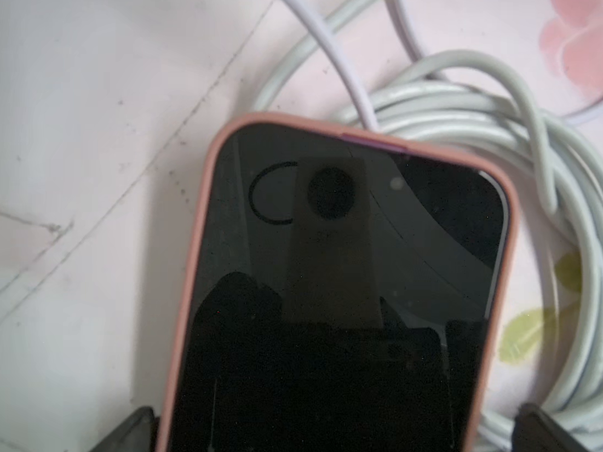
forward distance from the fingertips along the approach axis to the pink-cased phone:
2.0 centimeters
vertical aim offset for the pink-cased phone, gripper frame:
up: 6.2 centimeters
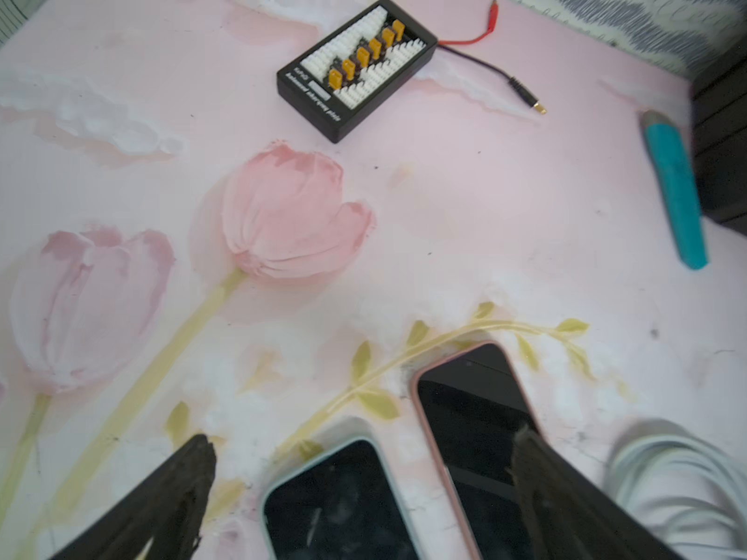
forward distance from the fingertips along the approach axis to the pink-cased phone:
9.6 centimeters
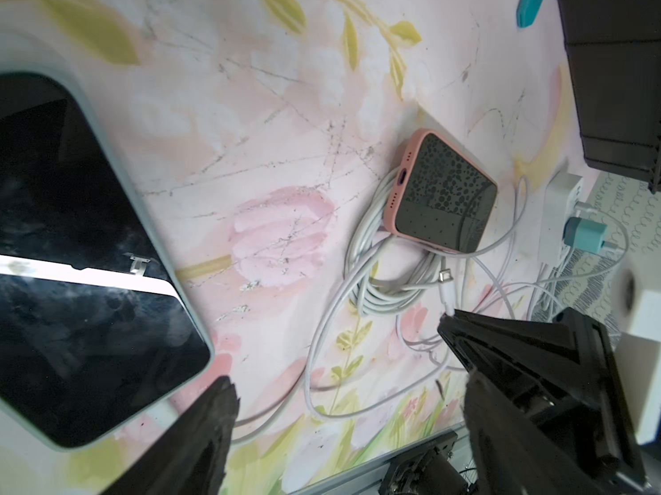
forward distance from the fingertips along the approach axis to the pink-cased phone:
14.0 centimeters
